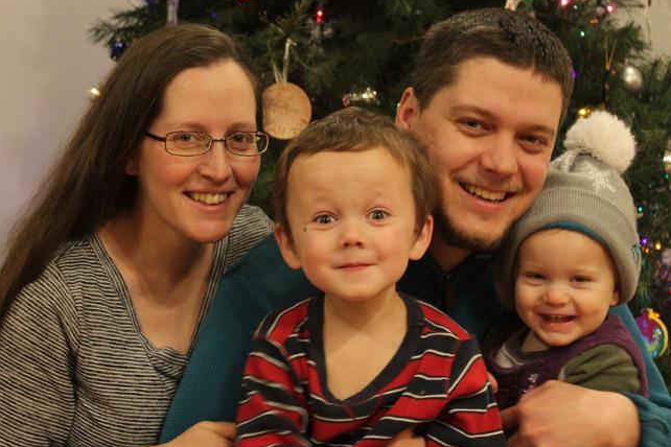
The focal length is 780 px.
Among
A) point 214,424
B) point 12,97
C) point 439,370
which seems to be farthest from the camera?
point 12,97

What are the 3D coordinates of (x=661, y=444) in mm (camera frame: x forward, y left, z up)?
(1254, -528, -359)

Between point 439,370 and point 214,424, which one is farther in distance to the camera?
point 214,424

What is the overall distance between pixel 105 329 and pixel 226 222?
0.29 m

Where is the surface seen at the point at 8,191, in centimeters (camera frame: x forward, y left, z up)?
(302, 126, 12)

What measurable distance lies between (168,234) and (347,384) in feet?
1.89

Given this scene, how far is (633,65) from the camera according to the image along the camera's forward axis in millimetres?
2395

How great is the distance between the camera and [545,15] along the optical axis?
223cm

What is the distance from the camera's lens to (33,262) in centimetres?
145

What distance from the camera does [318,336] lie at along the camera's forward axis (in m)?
1.16

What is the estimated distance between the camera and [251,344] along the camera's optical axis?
139 cm

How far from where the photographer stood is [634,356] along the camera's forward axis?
135 cm

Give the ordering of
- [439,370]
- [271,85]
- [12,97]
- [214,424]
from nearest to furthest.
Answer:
[439,370] → [214,424] → [271,85] → [12,97]

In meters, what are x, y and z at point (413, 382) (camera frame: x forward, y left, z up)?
(1.09, -0.11, -0.22)

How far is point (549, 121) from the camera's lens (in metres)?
1.42

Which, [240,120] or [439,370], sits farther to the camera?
[240,120]

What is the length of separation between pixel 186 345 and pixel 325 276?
1.73ft

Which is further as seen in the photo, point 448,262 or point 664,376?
point 664,376

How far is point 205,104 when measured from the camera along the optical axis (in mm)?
1409

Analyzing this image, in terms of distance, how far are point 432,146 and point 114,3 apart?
206 centimetres

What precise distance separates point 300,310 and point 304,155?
9.8 inches

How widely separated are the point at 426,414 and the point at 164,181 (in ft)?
2.12

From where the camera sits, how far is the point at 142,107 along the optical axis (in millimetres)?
1424
